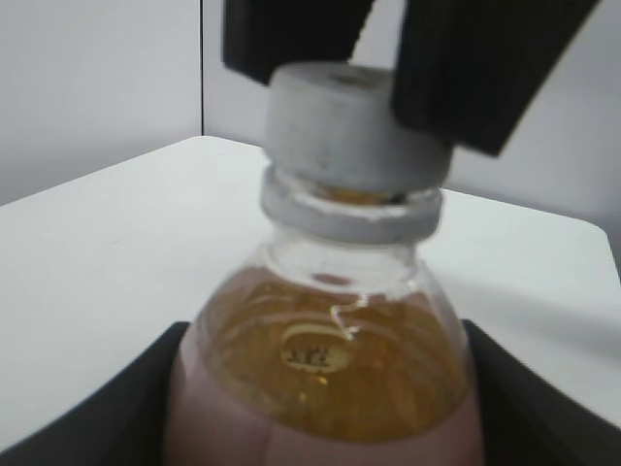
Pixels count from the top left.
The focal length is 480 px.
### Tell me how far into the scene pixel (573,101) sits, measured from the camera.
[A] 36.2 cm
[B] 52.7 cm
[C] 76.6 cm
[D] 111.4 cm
B

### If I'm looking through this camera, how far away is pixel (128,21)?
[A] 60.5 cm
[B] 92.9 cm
A

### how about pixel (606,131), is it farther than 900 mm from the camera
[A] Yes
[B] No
B

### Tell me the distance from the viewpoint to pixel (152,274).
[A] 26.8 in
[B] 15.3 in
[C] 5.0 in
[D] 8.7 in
B

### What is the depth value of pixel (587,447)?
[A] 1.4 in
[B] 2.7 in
B

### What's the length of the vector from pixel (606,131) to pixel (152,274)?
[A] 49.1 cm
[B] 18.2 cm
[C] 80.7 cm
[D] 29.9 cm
A

